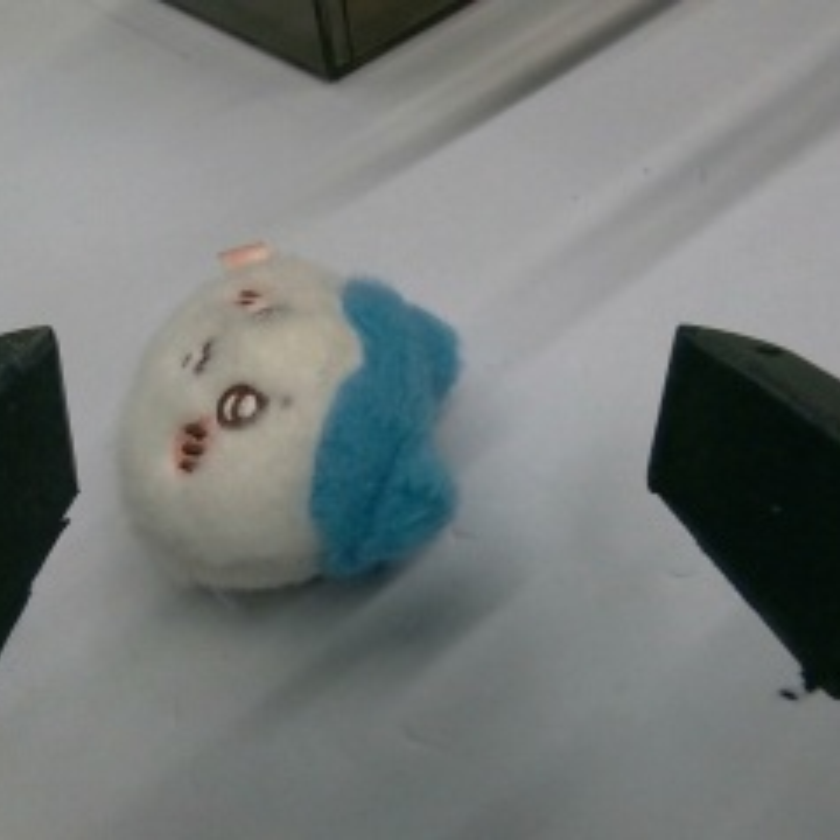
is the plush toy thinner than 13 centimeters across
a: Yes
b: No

a

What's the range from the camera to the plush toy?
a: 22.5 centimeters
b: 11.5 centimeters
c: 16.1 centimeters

b

